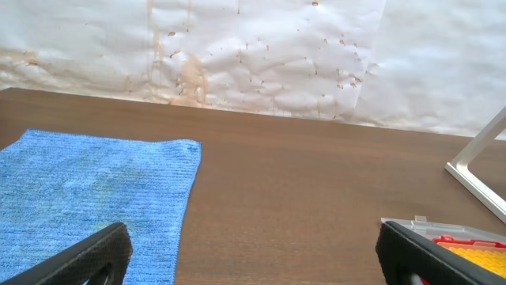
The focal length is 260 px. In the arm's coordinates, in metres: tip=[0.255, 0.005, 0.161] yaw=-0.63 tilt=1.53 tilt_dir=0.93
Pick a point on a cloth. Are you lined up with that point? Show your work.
Cloth: pixel (83, 182)
Going straight down, the gripper lands: below the image
Offset right in the image ≈ -0.219 m
Offset up in the image ≈ 0.199 m
Image right, in the arm's axes = (cos(yaw), sin(yaw)) = (cos(-0.63), sin(-0.63)) = (0.808, -0.589)
Image up, in the arm's axes = (-sin(yaw), cos(yaw)) = (0.589, 0.808)
Move = offset right × image right + offset up × image up = -0.219 × (0.808, -0.589) + 0.199 × (0.589, 0.808) = (-0.060, 0.290) m
Target = tip + move = (0.255, 0.005) + (-0.060, 0.290) = (0.195, 0.295) m
Length of the move = √((-0.060)² + 0.290²) = 0.296 m
Lined up (within 0.02 m)? 0.296 ≥ 0.02, so no
